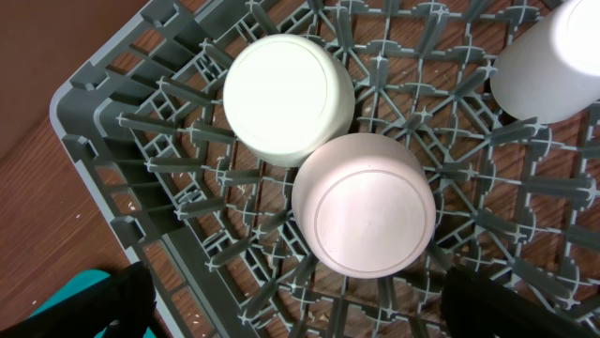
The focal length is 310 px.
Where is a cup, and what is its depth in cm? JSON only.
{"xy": [363, 206], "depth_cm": 21.7}
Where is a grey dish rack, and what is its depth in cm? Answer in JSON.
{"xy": [138, 118], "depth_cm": 29.4}
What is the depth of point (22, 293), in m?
0.424
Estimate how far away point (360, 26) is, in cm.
31.9
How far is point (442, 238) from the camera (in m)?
0.291
